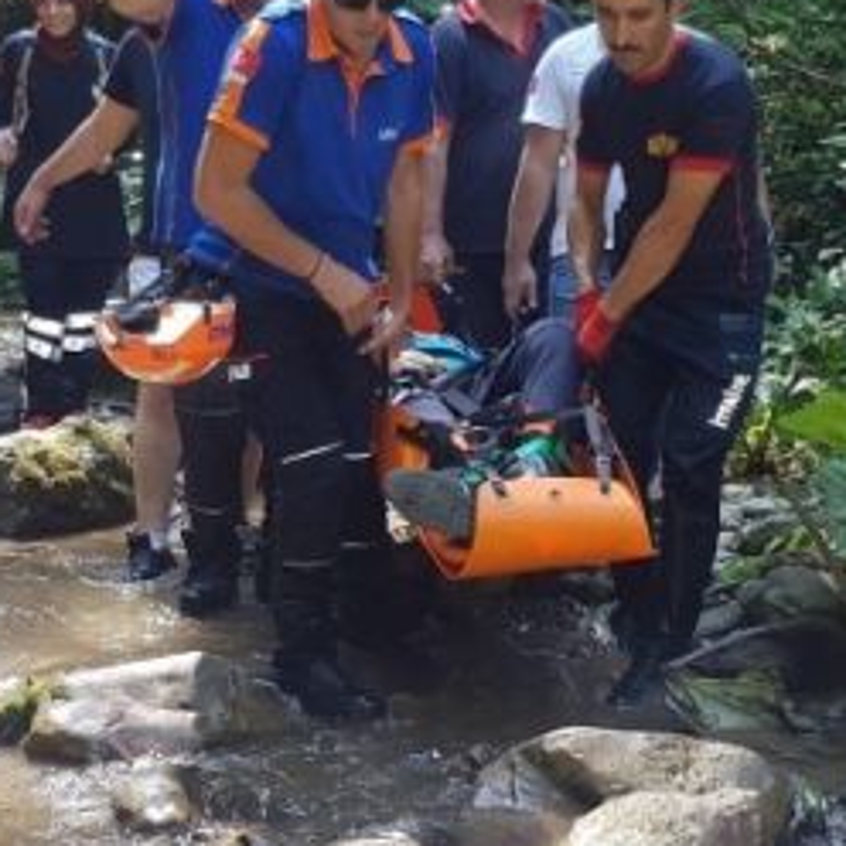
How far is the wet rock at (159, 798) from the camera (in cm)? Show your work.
Opposite edges: (108, 806), (200, 806)
Physical size ~ 21.1 cm
Size in the image = 200 - 108 = 92 px
Focal length ~ 1940 px
Depth = focal length * physical size / size in the image = 1940 * 21.1 / 92 = 444.9 cm
